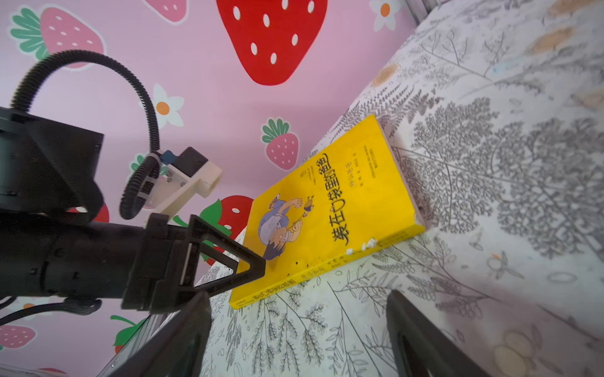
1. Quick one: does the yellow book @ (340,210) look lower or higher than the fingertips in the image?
higher
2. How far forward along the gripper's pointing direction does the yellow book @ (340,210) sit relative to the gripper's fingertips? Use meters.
0.092 m
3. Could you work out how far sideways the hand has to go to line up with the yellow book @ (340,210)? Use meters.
right by 0.038 m
